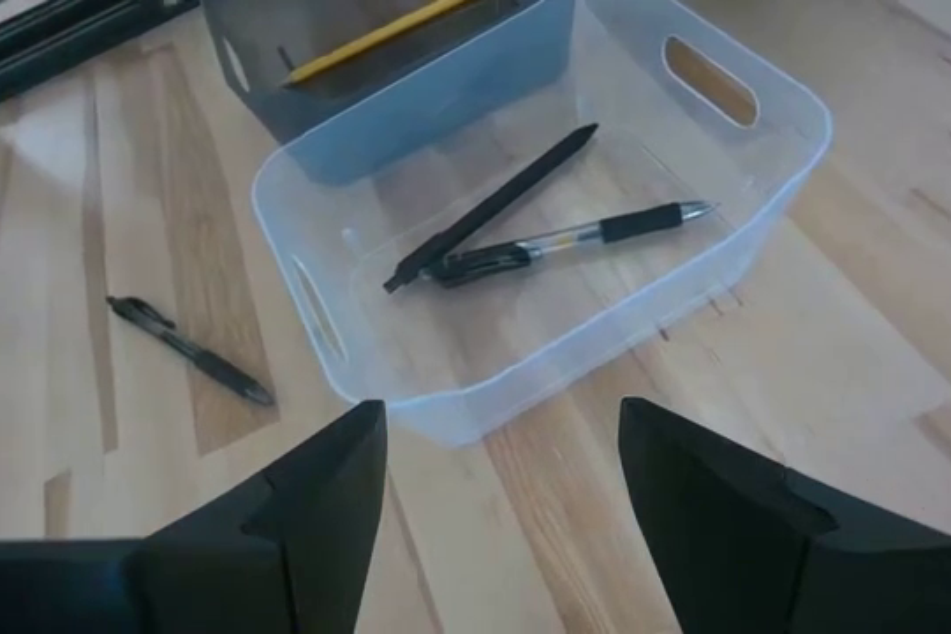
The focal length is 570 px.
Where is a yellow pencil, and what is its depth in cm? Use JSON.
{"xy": [333, 60], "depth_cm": 40.3}
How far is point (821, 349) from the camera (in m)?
0.24
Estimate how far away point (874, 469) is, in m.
0.21
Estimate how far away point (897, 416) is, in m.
0.22
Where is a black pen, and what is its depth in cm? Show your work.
Pixel: (451, 236)
Opposite edges: (384, 287), (595, 126)
Size in pixels = √((595 - 384)² + (287 - 126)²) = 265 px
Physical size ≈ 14.5 cm
Depth = focal length · physical size / size in pixels = 570 · 14.5 / 265 = 31.2 cm
